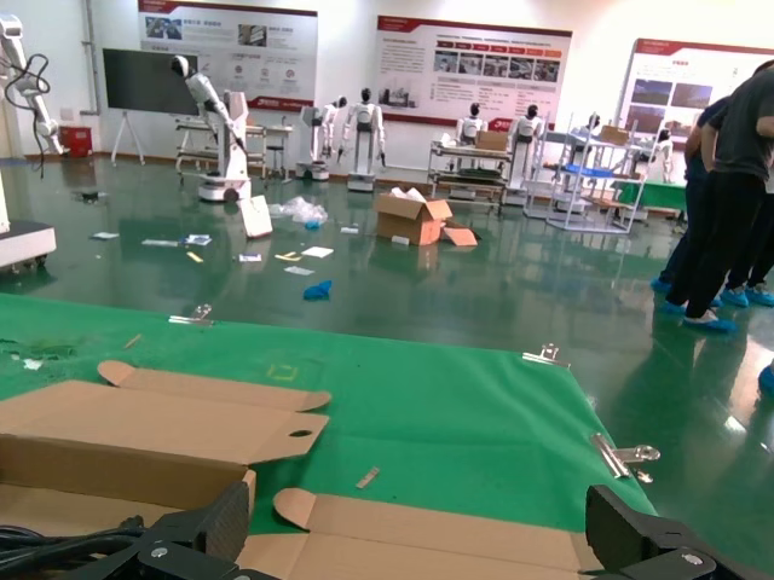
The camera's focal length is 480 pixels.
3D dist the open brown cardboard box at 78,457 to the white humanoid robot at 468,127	6.091 m
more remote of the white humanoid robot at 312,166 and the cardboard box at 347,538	The white humanoid robot
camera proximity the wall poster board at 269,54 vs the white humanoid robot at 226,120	The white humanoid robot
